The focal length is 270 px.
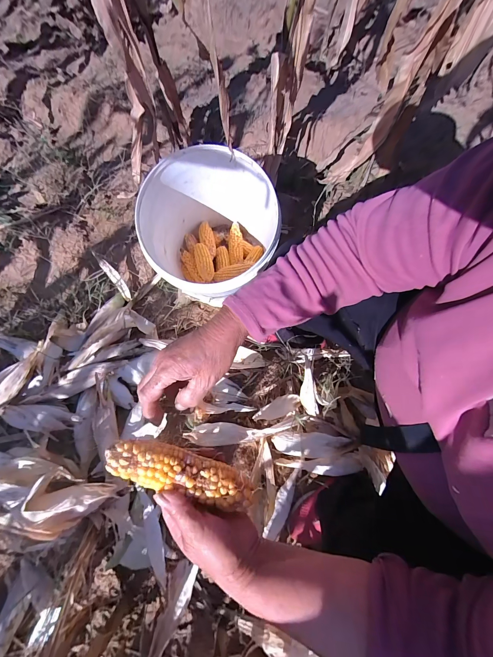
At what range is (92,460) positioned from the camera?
2.282 ft

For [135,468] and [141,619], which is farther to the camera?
[141,619]

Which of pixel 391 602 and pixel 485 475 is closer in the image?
pixel 485 475

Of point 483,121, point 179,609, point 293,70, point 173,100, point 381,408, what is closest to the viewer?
point 381,408

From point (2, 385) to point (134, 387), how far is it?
1.110 feet

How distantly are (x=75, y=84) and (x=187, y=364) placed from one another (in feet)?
5.240

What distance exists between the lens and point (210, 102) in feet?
3.863

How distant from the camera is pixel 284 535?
0.663 meters

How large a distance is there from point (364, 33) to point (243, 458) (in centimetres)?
209.1

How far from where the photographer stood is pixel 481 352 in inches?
8.68

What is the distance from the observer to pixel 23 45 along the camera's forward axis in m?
1.282

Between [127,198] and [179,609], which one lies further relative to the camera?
[127,198]

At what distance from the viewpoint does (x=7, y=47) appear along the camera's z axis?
1.306 meters

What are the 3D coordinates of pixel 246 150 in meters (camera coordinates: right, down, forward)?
(-0.001, -0.728, 1.119)

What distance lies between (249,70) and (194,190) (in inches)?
41.29

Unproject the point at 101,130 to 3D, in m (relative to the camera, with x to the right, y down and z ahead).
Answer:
(-0.629, -0.856, 1.180)

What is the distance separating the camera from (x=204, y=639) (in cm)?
64.9

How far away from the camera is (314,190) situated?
101.4cm

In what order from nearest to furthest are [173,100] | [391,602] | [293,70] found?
[391,602] → [293,70] → [173,100]

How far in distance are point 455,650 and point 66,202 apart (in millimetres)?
1357

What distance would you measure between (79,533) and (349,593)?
65.9cm

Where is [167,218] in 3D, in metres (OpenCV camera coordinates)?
(-0.205, -0.285, 0.708)

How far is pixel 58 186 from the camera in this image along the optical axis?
107.7 cm
